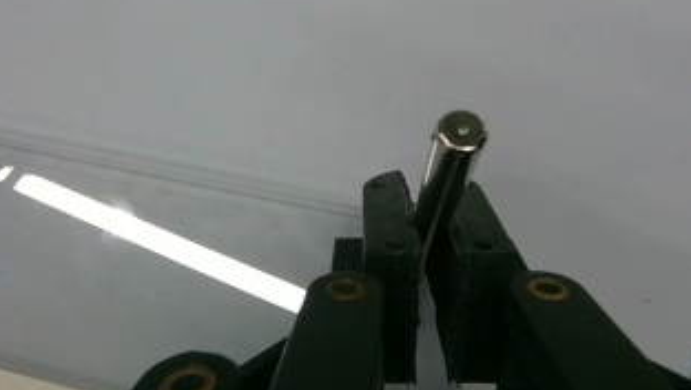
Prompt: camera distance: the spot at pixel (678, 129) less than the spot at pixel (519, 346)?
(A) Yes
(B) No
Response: B

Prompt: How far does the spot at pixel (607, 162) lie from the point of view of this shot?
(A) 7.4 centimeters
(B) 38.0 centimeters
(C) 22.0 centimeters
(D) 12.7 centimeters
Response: D

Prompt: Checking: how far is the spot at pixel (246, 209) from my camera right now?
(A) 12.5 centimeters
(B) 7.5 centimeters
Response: A

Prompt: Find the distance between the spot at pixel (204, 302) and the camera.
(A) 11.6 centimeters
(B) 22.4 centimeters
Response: A

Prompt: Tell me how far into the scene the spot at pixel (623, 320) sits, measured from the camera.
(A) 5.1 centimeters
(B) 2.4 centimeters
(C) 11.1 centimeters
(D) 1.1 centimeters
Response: C

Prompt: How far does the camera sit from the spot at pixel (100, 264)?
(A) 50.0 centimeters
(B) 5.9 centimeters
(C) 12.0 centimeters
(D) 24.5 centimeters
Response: C

